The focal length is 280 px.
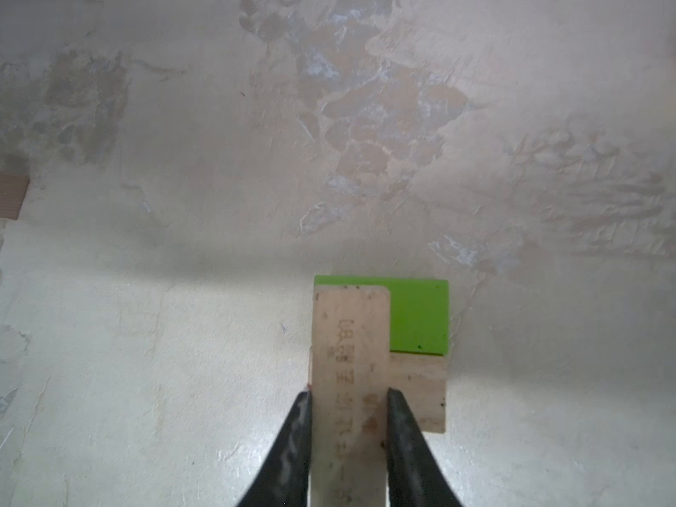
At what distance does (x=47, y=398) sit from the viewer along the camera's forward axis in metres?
0.193

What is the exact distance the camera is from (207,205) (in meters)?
0.183

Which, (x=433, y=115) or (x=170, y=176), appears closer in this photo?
(x=433, y=115)

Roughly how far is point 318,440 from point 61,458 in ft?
0.668

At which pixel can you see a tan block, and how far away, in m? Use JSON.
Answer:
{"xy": [419, 391], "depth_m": 0.120}

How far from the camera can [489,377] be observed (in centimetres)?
14.1

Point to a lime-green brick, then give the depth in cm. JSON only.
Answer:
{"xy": [419, 316], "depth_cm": 12.3}

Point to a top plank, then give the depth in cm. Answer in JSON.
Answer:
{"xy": [350, 334], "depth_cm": 8.9}

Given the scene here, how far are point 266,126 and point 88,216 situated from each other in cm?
13.6

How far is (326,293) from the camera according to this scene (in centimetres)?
9.0

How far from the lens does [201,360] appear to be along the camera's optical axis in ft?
0.569

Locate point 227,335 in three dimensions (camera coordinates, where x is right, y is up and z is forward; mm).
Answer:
(-65, -45, 172)

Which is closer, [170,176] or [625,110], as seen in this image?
[625,110]

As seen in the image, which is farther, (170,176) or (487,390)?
(170,176)

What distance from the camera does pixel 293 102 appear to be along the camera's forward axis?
17.8cm

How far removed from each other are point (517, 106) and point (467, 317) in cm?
11.1

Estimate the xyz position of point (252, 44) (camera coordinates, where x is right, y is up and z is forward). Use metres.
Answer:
(-0.055, 0.129, 0.188)

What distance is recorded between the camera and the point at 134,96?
0.203 meters

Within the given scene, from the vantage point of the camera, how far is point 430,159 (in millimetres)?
157

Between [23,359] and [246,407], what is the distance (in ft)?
0.533
